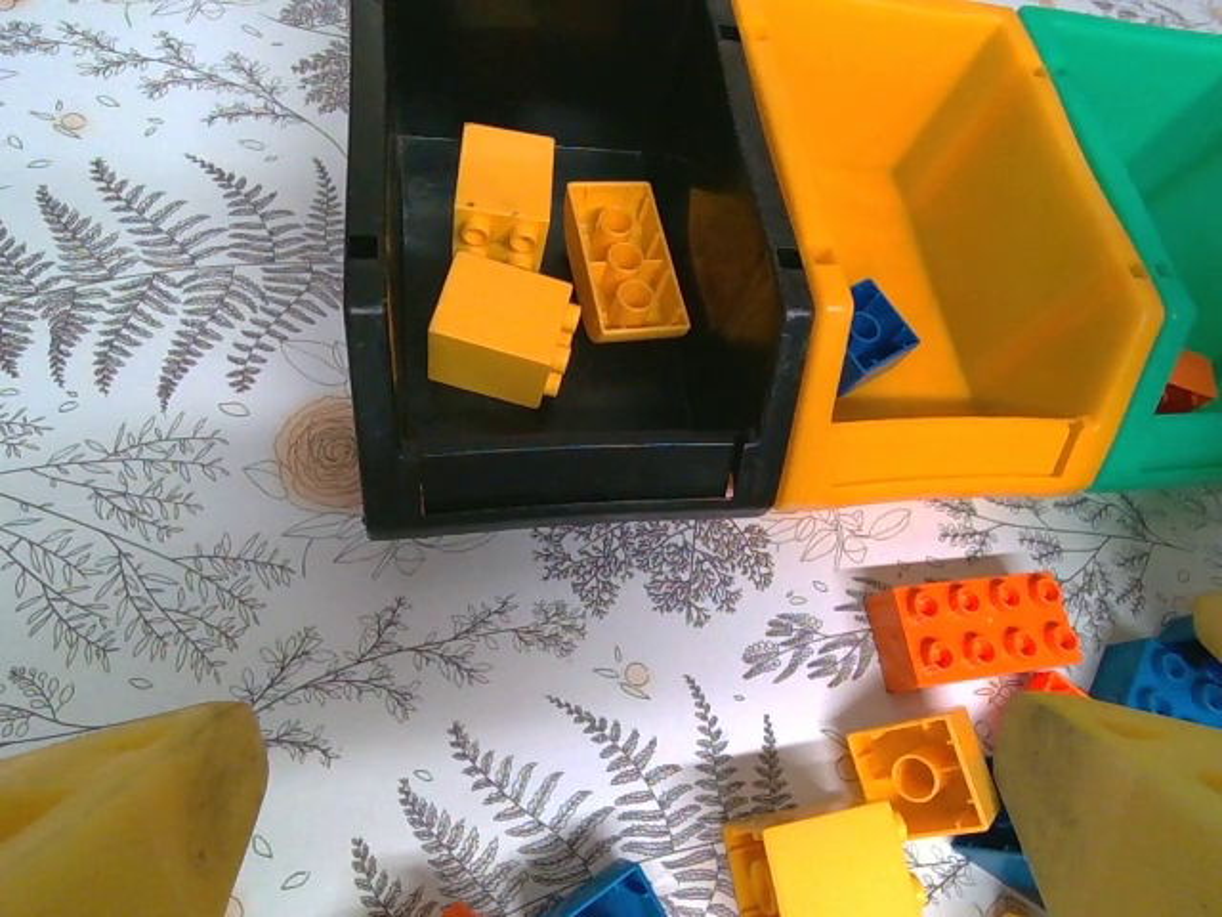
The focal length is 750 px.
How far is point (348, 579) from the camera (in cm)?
22.2
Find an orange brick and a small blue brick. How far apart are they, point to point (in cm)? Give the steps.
Orange brick: at (948, 631), depth ≈ 23.8 cm
Small blue brick: at (881, 335), depth ≈ 27.3 cm
Offset in the image plane ≈ 10.1 cm
Depth offset = 27.3 − 23.8 = 3.5 cm
Distance = √(offset in the image plane² + depth offset²) = √(10.1² + 3.5²) = 10.7 cm
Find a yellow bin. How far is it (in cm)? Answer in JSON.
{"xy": [936, 172], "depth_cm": 31.1}
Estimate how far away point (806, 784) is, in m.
0.23
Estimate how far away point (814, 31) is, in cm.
26.7
